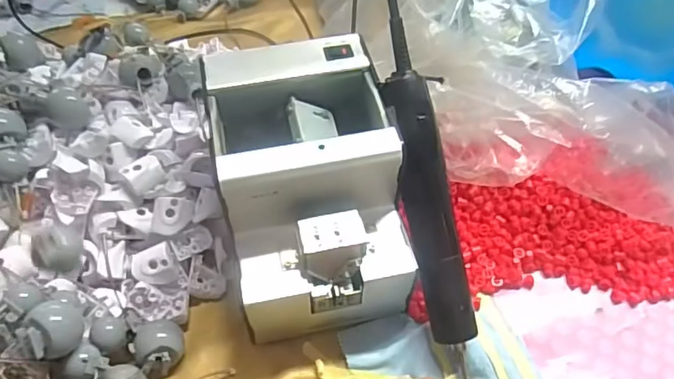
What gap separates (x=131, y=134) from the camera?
1.525 ft

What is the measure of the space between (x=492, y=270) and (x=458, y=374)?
3.79 inches

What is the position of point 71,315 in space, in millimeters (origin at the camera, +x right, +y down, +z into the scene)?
(-182, 87, 371)

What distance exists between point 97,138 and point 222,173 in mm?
161

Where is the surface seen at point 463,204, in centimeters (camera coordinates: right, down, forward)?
(11.3, 1.3, 48.0)

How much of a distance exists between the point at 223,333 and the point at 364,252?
0.15 meters

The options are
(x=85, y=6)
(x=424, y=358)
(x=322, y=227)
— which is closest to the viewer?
(x=322, y=227)

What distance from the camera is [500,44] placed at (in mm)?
462

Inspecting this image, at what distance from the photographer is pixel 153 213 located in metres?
0.45

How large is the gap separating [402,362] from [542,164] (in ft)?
0.73

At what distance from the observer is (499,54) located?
0.46 m

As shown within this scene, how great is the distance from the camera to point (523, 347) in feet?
1.40

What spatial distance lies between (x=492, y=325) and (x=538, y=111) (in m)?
0.18

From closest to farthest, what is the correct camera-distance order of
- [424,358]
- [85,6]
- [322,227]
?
[322,227] < [424,358] < [85,6]

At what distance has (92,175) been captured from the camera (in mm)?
439

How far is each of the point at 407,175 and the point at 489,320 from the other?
5.65 inches

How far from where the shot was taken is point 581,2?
489 mm

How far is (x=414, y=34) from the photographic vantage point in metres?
0.48

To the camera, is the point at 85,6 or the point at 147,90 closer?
the point at 147,90

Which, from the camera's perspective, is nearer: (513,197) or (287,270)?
(287,270)

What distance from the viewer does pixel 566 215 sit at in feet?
1.57

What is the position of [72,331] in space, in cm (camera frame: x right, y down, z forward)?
(-17.9, 9.6, 36.5)

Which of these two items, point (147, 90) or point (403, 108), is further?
point (147, 90)
